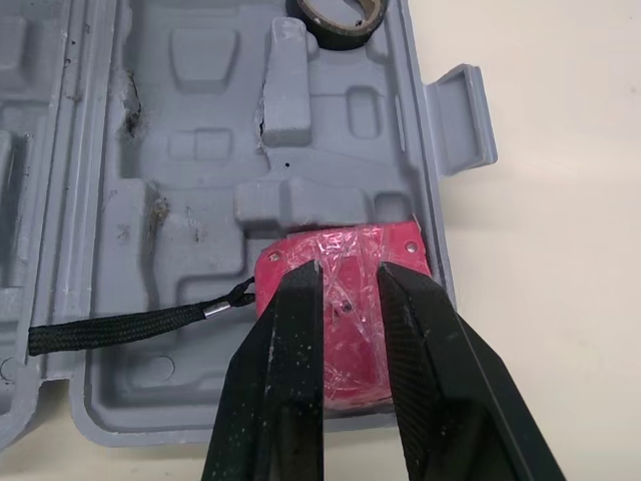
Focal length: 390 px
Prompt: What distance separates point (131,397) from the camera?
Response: Approx. 12.5 cm.

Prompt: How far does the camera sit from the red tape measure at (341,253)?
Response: Approx. 12.8 cm.

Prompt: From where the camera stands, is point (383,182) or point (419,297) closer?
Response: Point (419,297).

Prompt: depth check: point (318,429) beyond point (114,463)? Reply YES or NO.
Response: NO.

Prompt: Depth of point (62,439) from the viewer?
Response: Approx. 12.9 cm.

